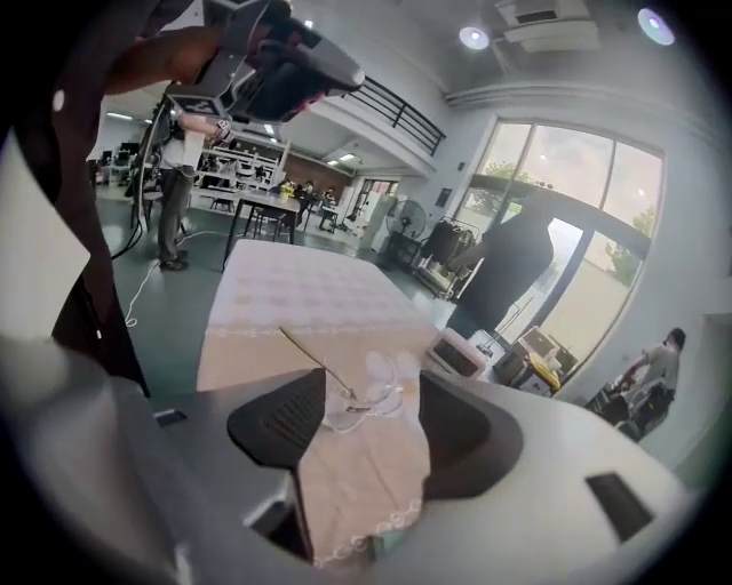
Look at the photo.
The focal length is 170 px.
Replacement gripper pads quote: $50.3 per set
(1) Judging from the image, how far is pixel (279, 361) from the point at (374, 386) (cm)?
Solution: 16.3
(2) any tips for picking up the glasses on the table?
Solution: Grip them gently by the frame and keep the jaws off the lenses so they don't scratch or bend.
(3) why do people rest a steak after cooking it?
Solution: Resting lets the juices settle back through the meat so less runs out when it's cut.
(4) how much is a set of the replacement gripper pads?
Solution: $50.3
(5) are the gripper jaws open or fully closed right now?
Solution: Open
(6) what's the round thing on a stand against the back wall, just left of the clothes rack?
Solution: A fan
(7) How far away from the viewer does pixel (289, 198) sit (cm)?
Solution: 201.0
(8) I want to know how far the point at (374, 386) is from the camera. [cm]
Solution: 27.1
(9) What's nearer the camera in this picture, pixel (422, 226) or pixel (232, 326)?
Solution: pixel (232, 326)
